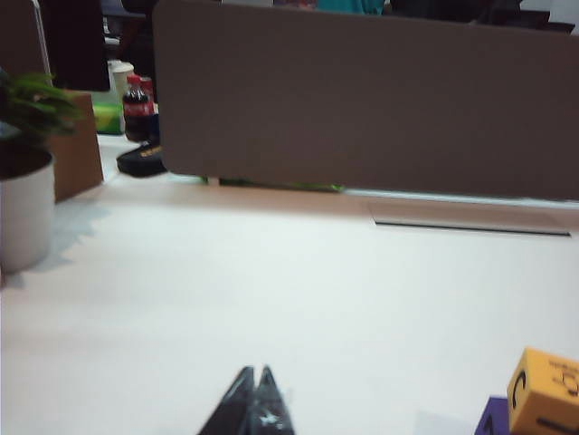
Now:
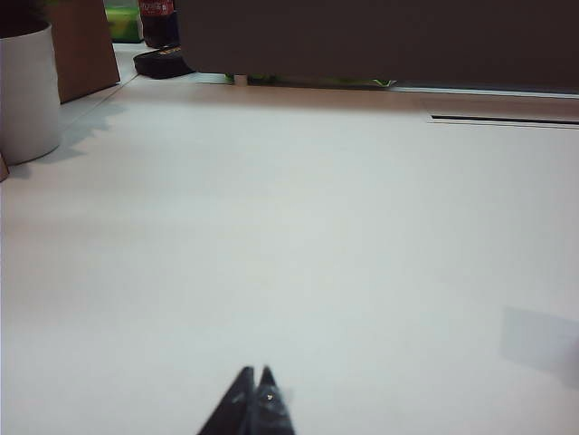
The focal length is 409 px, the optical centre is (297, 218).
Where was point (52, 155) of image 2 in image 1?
[43, 263]
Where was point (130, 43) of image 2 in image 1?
[112, 134]
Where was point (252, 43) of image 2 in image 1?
[224, 154]
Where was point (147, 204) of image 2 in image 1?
[128, 315]
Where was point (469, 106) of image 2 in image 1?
[406, 211]
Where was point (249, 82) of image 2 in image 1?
[221, 183]
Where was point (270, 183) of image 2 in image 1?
[235, 292]
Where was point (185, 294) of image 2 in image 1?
[160, 407]
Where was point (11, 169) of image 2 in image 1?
[7, 278]
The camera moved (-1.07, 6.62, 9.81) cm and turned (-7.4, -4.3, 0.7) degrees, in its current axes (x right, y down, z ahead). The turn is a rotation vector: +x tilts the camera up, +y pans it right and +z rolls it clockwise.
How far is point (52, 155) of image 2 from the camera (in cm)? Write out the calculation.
Match in image 1: (43, 263)
Lens distortion: small
Without the rotation = (43, 263) rotated by (7.4, 4.3, -0.7) degrees = (85, 212)
Disparity in y = 212 - 155 = 57 px
Pixels from centre = 212 - 218 = -6 px
Depth = (focal length × move down - pixels from centre × move ahead) / disparity = (409 × 6.62 - (-6) × 9.81) / 57 = (2707.58 - (-58.86)) / 57 = 2766.44 / 57 = 48.5 cm
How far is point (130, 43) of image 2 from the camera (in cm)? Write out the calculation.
Match in image 1: (112, 134)
Lens distortion: small
Without the rotation = (112, 134) rotated by (7.4, 4.3, -0.7) degrees = (141, 83)
Disparity in y = 83 - 43 = 40 px
Pixels from centre = 83 - 218 = -135 px
Depth = (focal length × move down - pixels from centre × move ahead) / disparity = (409 × 6.62 - (-135) × 9.81) / 40 = (2707.58 - (-1324.35)) / 40 = 4031.93 / 40 = 100.8 cm
